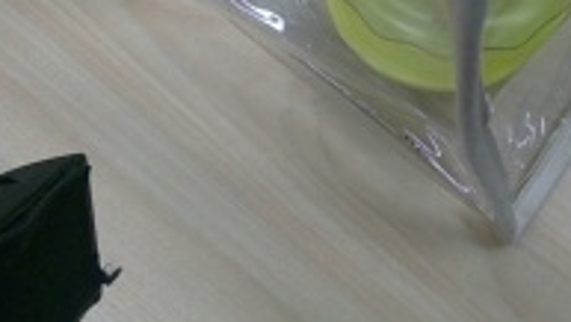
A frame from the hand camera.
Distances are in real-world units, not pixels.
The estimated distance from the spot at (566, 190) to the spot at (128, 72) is 17.8 cm.
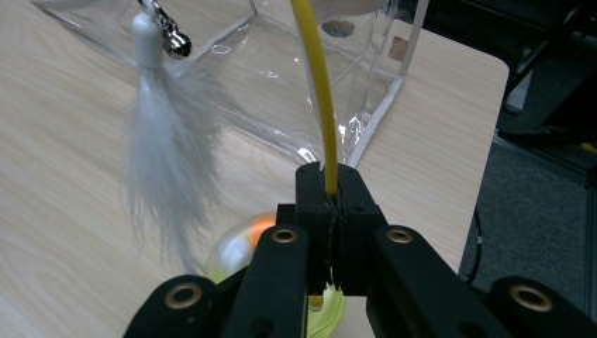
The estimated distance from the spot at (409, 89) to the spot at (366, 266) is 36.3 cm.
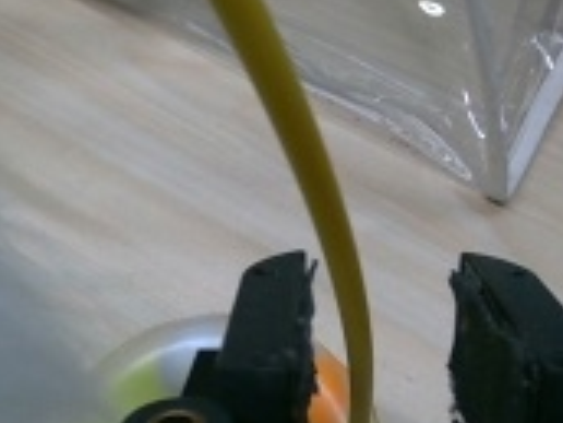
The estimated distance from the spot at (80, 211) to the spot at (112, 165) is 2.6 cm.
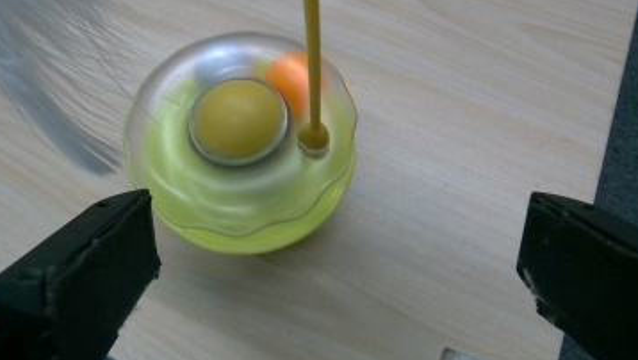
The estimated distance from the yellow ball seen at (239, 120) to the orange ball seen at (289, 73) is 2.9 cm.
